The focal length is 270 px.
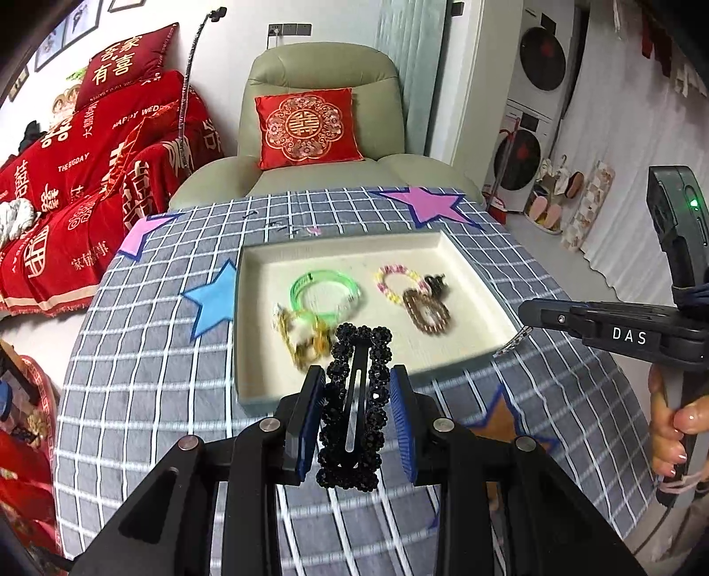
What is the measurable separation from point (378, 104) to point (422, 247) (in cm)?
103.7

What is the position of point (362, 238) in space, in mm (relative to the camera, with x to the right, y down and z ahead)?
(6, -88, 364)

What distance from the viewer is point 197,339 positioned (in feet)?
0.855

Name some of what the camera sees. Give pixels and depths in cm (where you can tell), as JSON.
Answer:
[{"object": "blue star", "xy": [213, 299], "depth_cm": 30.2}, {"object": "grey checked tablecloth", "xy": [146, 355], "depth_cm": 23.5}, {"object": "black beaded hair clip", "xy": [357, 399]}, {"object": "brown coil hair tie", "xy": [428, 313]}, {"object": "tray", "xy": [481, 284], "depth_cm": 32.4}, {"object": "gold chain bracelet", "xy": [304, 335]}]

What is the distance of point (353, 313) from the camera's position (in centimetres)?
30.2

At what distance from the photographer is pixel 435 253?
0.402 meters

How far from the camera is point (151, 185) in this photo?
662 mm

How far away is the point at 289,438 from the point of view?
0.070 metres

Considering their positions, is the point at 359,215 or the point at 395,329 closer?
the point at 395,329

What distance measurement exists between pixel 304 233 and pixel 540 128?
6.617ft

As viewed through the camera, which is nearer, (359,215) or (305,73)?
(359,215)

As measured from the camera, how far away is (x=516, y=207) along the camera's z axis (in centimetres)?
182.1

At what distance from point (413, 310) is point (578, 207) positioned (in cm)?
220.8

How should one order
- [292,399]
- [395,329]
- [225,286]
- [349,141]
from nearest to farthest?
[292,399] < [395,329] < [225,286] < [349,141]

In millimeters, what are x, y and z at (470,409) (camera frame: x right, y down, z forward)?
(109, 103, 234)

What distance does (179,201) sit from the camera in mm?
623

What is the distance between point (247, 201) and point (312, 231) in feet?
0.604

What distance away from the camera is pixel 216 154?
4.023 feet
